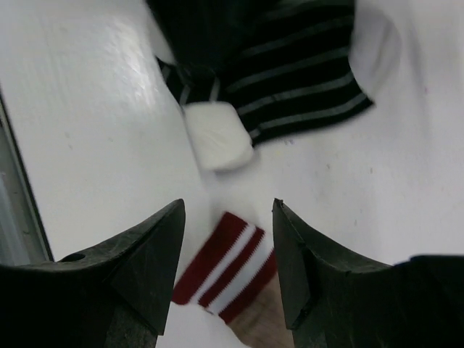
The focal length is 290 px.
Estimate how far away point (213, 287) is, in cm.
19.9
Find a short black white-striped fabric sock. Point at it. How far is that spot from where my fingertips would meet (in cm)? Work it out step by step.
Where the fingertips would meet: pixel (227, 208), depth ≈ 14.9 cm
Short black white-striped fabric sock: pixel (288, 83), depth ≈ 18.3 cm
Ahead = object depth - fingertip depth = 18.3 - 14.9 = 3.4 cm
Right of the fingertips ≈ 3.8 cm
Down from the fingertips ≈ -7.6 cm
Straight-line distance = √(ahead² + right² + down²) = √(3.4² + 3.8² + (-7.6)²) = 9.2 cm
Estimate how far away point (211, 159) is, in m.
0.193
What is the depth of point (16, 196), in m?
0.194
